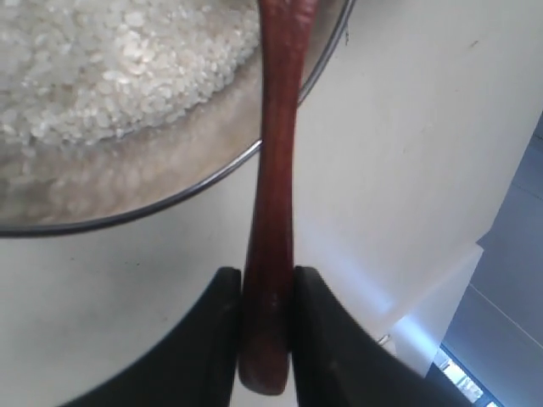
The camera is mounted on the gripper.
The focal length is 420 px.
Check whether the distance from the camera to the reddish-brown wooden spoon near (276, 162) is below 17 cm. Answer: yes
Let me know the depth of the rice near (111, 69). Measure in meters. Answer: I'd estimate 0.117 m.
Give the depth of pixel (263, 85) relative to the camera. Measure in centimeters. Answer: I'd say 9.9 cm.
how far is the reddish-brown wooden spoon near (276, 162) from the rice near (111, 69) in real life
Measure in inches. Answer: Around 2.2 in, point to point.
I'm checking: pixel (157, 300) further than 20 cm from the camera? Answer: yes
